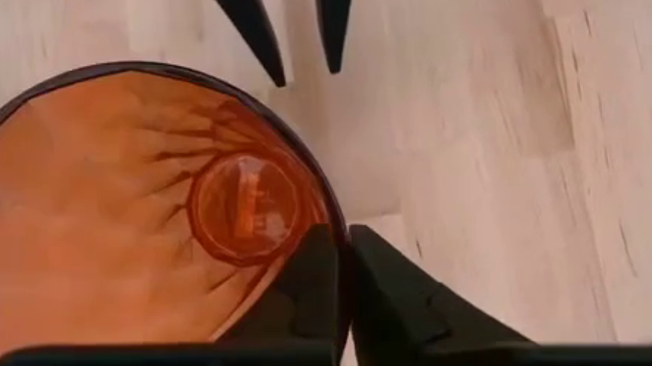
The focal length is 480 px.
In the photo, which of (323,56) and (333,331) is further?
(323,56)

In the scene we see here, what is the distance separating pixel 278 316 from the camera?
0.066m

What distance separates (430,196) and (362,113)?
5.5cm

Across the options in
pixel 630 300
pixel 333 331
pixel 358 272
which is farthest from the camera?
pixel 630 300

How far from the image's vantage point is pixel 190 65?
0.259m

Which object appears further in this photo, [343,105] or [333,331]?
[343,105]

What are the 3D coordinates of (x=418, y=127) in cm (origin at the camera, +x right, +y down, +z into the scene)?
(4.8, -2.9, 25.0)

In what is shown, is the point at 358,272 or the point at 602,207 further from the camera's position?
the point at 602,207

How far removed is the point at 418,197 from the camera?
9.76 inches

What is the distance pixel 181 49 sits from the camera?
0.260 m

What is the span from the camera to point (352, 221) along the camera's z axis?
24.9cm

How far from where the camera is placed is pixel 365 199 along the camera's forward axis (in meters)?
0.249

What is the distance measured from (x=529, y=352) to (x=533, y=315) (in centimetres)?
22.5

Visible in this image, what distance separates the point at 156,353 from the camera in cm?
3.5

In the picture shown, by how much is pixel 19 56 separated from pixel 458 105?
0.250 m

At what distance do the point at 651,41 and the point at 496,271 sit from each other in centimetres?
14.3

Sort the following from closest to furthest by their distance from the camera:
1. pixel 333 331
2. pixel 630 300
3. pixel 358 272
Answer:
pixel 333 331 < pixel 358 272 < pixel 630 300

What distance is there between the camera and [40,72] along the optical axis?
26.4cm

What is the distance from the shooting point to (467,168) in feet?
0.813

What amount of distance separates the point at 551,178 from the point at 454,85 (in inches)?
2.67

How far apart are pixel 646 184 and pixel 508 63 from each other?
9.1cm

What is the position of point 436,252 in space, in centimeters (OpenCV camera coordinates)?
(5.6, 3.5, 24.6)

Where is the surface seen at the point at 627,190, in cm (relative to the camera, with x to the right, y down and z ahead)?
(15.1, 0.3, 24.4)
